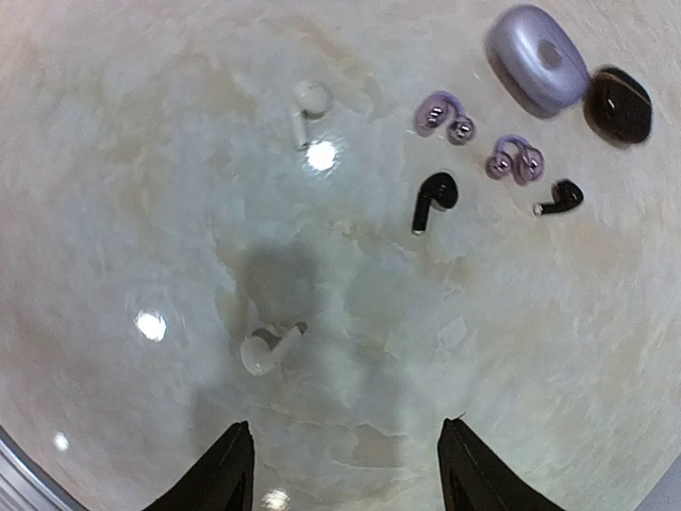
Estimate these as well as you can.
If the robot picked up the black stemmed earbud at (438, 188), it would carry it to the white earbud at (313, 96) by moving it to the left in the frame.
For the black stemmed earbud at (438, 188) versus the white earbud at (313, 96) in the camera frame, the vertical direction is down.
